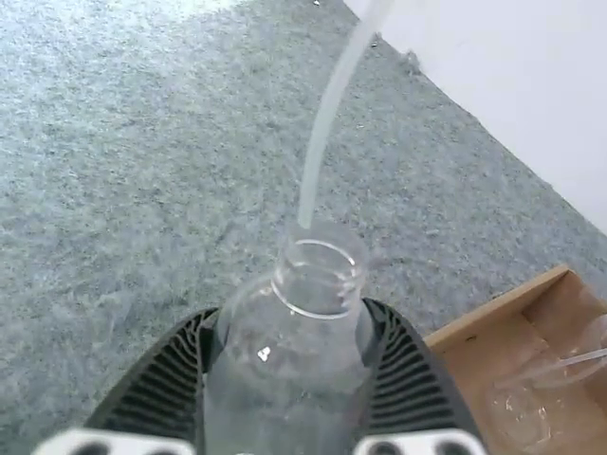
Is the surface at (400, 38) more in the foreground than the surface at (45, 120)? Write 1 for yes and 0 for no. 0
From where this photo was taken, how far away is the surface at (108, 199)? Around 259 mm
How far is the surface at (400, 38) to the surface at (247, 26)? Around 191 mm
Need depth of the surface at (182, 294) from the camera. Around 234 mm
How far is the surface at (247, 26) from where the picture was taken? Around 456 mm
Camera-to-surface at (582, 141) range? Around 403 mm
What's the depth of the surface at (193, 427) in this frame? Around 82 mm
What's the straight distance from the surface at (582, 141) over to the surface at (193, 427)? Around 440 mm
